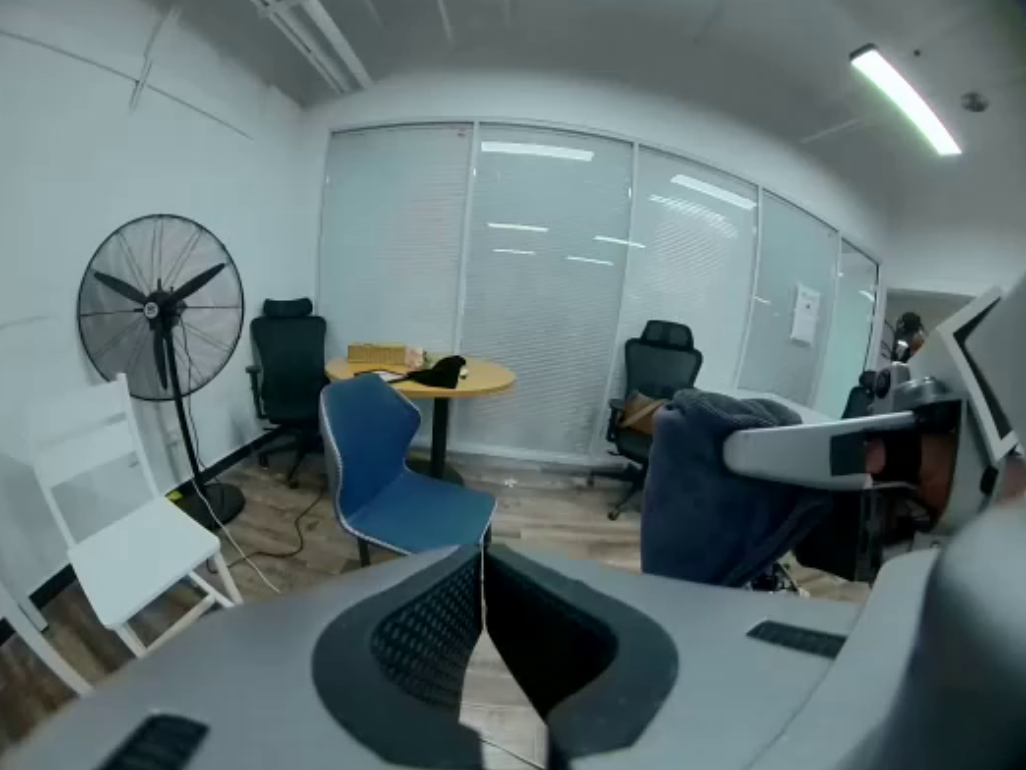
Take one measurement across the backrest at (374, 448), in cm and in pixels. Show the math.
Physical size ~ 37.7 cm
Endpoints: (363, 375), (381, 488)
Size in the image = sqrt((381 - 363)**2 + (488 - 375)**2) = 114 px
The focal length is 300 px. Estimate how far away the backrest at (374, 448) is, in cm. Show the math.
Depth = focal length * physical size / size in the image = 300 * 37.7 / 114 = 99.2 cm
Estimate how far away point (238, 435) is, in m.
1.65
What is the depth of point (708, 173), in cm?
147.1
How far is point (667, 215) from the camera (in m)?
1.60
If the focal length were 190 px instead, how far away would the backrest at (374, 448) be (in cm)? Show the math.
Depth = focal length * physical size / size in the image = 190 * 37.7 / 114 = 62.8 cm
